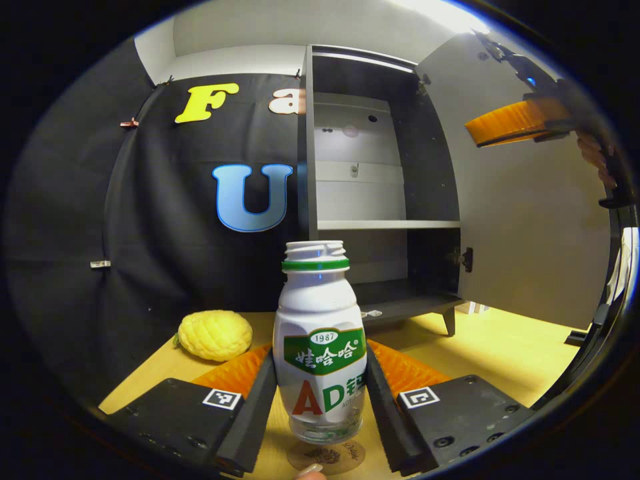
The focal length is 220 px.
**Which of these two is further from the camera: the point at column 360, row 185, the bottle at column 320, row 347?**
point at column 360, row 185

**For this image, is the camera closer to the point at column 359, row 342 or not, when compared with the point at column 228, row 301? Return a boolean.**
true

**If I drew a straight line from the point at column 161, row 227 to the bottle at column 320, row 347, how long would it be? (in cm) Digits only.**
81.6

**Which of the point at column 161, row 227 and the point at column 478, row 186 is at the greater distance from the camera?**
point at column 161, row 227

**Is the point at column 242, row 115 nearer the camera than the point at column 437, row 132, or is it the reverse?**
point at column 437, row 132

**What's the spatial distance between the point at column 437, row 132 and the point at column 228, row 301? (in cm) Digits only.**
93.6

